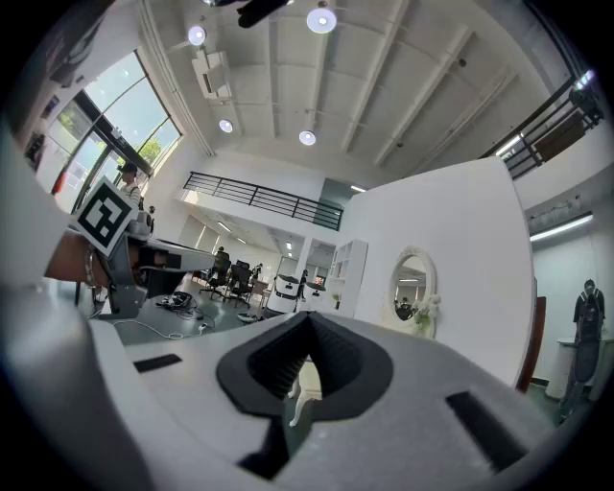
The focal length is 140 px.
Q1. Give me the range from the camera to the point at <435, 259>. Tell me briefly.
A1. 0.86 meters, roughly.

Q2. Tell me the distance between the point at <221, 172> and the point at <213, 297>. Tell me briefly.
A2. I get 4.42 meters.

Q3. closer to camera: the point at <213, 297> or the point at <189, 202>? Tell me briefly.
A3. That would be the point at <213, 297>.

